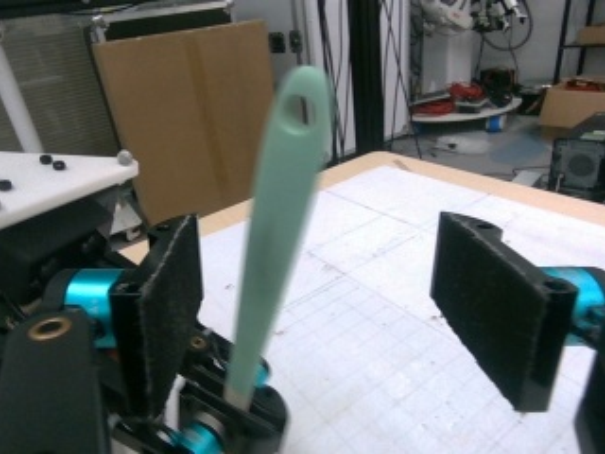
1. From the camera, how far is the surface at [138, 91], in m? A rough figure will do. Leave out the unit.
1.65
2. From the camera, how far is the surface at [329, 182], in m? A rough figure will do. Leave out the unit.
0.70
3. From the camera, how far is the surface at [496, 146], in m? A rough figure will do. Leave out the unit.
2.53
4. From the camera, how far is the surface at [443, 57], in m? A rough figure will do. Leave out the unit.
2.91
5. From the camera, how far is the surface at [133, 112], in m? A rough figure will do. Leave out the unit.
1.67
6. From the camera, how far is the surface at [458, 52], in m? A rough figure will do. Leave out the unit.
2.91
